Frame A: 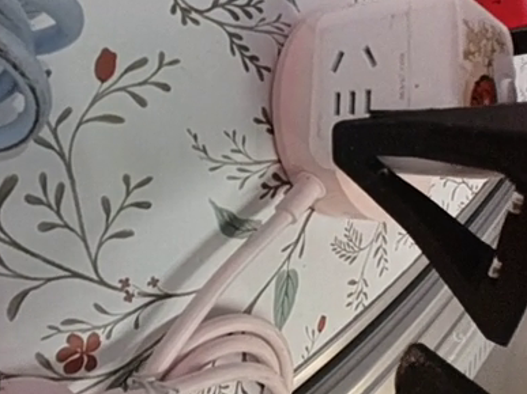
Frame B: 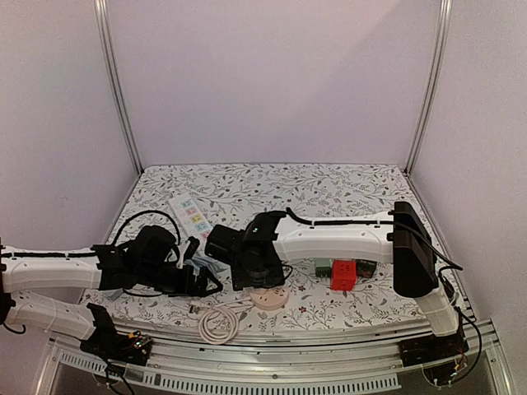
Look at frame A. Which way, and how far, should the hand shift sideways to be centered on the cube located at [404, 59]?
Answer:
2.5 inches to the right, approximately.
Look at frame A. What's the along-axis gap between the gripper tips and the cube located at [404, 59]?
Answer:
2.7 inches from the fingertips.
